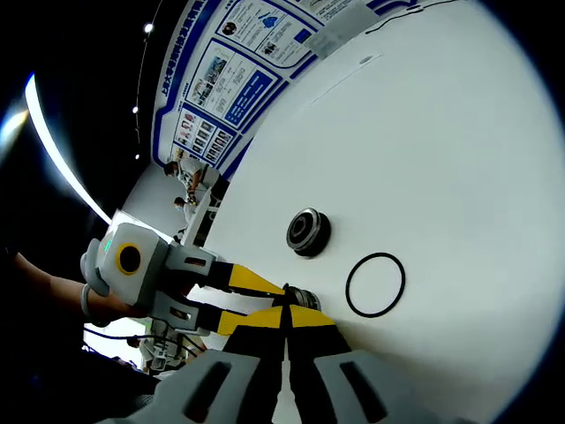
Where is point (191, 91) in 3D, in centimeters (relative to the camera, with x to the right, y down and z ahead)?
(-139.7, -186.6, 201.6)

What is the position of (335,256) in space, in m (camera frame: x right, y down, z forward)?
(0.040, 0.031, 0.147)

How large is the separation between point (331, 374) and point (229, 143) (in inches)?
130.74

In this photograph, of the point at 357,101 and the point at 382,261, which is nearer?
the point at 382,261

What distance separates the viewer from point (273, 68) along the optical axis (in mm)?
1673

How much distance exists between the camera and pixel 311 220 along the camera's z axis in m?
0.16

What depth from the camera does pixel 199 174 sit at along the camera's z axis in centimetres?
216.6

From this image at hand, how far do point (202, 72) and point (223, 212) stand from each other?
241.3 cm

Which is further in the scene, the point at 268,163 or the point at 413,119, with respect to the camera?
the point at 268,163

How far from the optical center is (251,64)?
1.64 metres

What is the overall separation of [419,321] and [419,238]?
0.05m

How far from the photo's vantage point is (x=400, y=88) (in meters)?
0.16

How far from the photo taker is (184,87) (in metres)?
1.95

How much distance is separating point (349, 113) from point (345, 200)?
16.0 cm

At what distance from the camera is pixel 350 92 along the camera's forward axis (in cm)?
26.7

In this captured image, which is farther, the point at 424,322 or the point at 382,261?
the point at 382,261

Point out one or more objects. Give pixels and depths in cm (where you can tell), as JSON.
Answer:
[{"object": "loose ring", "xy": [375, 284]}, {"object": "small metal wheel", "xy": [302, 299], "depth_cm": 12.8}]

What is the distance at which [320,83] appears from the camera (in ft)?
1.53
